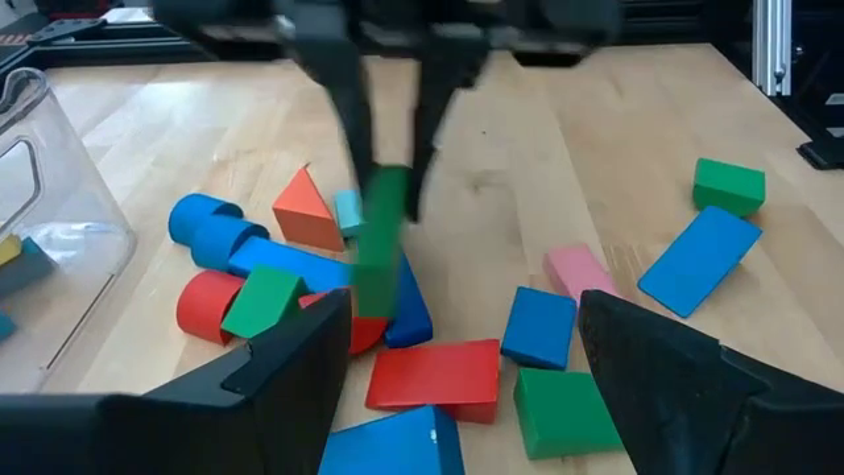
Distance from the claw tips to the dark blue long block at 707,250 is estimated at 191 millimetres.
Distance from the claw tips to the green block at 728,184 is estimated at 238 millimetres.
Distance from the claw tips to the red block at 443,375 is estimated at 89 millimetres.
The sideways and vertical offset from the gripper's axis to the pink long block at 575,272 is 70 millimetres right and 38 millimetres down.
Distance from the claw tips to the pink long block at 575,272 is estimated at 139 millimetres.
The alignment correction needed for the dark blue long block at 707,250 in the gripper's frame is 144 millimetres right and 28 millimetres down.
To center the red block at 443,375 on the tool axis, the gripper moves 2 millimetres left and 65 millimetres down.
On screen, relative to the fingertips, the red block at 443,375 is lower.
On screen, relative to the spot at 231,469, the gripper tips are higher.
